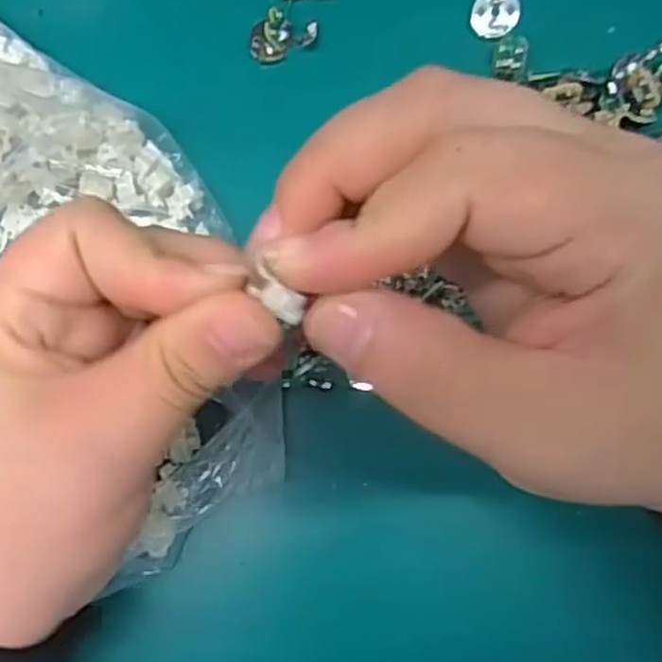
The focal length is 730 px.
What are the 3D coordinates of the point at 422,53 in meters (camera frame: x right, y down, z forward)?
(0.026, -0.091, 0.289)

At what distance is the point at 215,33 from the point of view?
28.4 cm

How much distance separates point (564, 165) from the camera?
149mm

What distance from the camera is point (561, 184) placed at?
14.8 cm

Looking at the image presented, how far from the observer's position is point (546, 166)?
0.149 meters

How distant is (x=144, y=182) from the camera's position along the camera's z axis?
266mm

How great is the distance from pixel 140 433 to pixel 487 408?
0.241 ft

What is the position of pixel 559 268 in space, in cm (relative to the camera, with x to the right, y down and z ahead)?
(4.0, -0.9, 15.4)

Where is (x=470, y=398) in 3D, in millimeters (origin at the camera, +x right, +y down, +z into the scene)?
(26, 15, 157)

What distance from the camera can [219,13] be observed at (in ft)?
0.938

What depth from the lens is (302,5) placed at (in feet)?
0.942

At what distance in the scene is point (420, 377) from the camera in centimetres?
16.0

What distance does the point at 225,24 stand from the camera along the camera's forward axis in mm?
285
